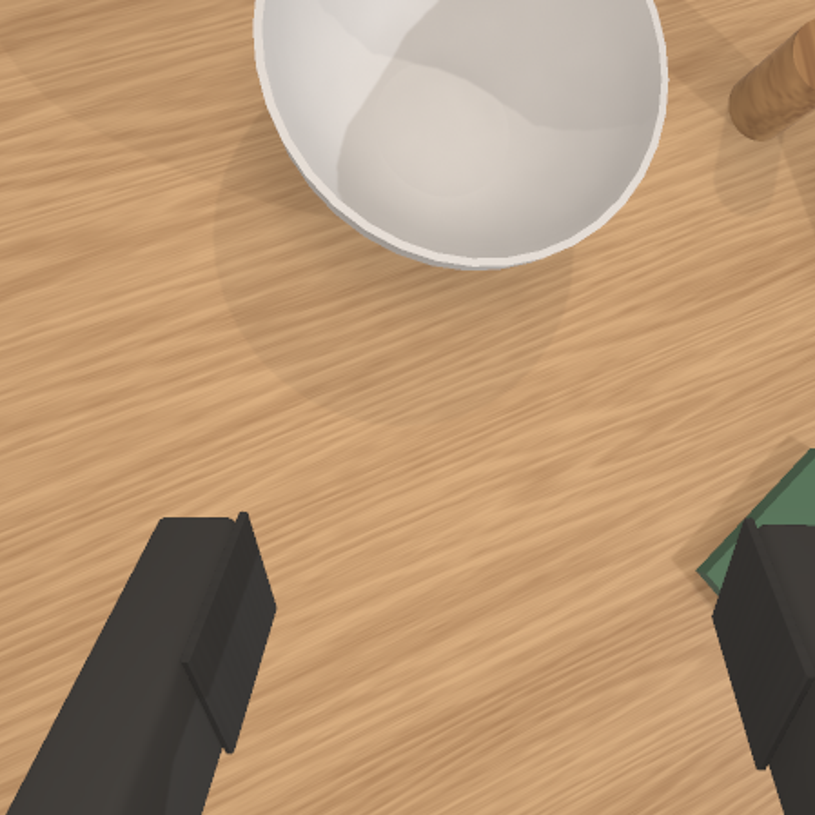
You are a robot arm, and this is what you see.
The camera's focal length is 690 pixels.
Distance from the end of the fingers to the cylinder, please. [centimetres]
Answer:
30.4 centimeters
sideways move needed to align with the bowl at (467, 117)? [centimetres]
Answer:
1.2 centimeters left
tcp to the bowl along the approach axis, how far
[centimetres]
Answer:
26.7 centimeters
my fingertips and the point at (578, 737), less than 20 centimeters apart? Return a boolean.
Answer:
false
